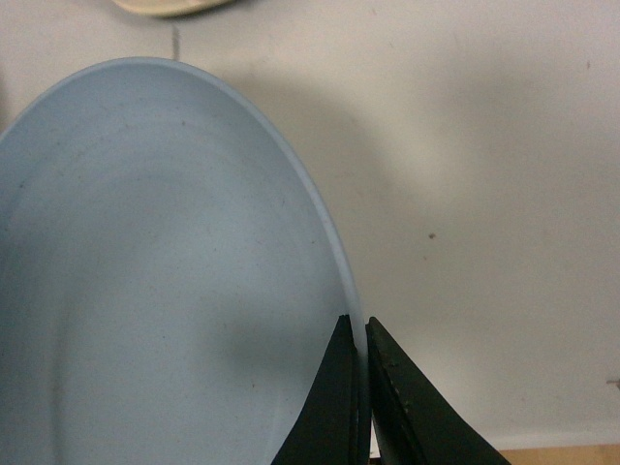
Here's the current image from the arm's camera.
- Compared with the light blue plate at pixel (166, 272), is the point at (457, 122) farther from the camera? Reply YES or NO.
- YES
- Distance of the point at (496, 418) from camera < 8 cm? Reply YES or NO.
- NO
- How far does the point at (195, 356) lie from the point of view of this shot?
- It's 13.6 cm away.
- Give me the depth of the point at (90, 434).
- Somewhere near 15.4 cm.
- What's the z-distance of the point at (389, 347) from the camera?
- Its depth is about 8.4 cm.
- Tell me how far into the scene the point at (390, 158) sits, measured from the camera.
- The depth is 17.6 cm.
